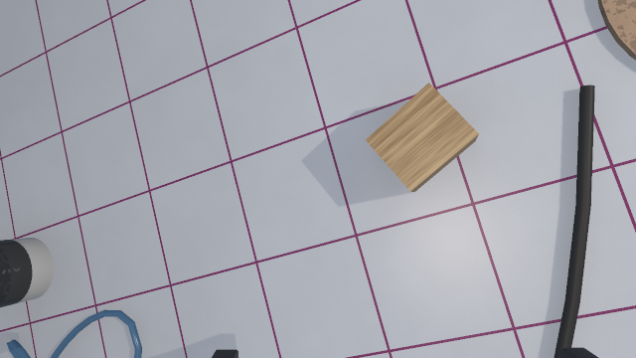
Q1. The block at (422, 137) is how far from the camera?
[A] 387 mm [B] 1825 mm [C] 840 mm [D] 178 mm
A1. [D] 178 mm

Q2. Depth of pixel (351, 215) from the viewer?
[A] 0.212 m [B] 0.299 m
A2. [A] 0.212 m

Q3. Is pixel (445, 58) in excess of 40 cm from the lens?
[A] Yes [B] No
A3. [B] No

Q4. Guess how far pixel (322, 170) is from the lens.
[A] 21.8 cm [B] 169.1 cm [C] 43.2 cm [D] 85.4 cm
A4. [A] 21.8 cm

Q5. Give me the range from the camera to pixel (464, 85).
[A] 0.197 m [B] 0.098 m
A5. [A] 0.197 m

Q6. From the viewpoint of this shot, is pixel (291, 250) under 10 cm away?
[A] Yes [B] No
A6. [B] No

